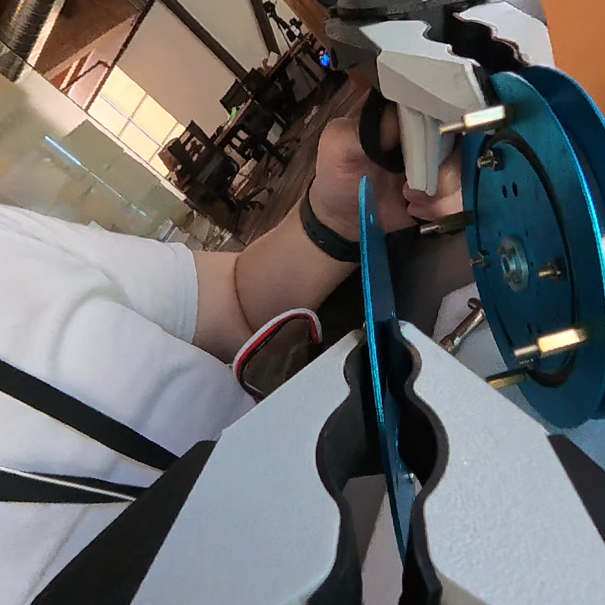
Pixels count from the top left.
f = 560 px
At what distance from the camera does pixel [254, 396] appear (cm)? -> 44.0 cm
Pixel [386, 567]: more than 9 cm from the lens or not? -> Yes
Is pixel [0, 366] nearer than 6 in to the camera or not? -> No
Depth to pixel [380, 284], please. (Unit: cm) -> 14.5 cm
